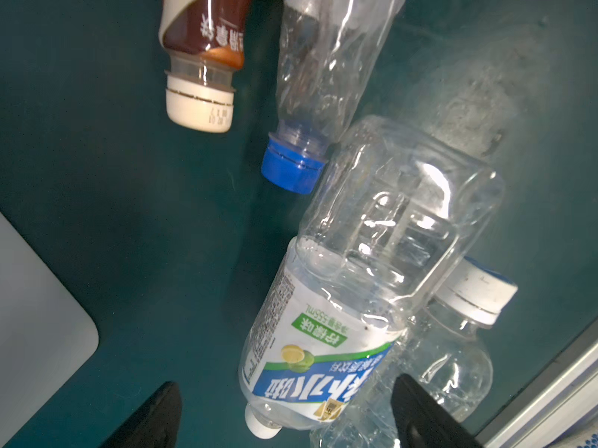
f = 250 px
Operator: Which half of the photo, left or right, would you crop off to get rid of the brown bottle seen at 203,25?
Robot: left
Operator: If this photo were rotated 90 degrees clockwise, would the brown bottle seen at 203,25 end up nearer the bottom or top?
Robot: top
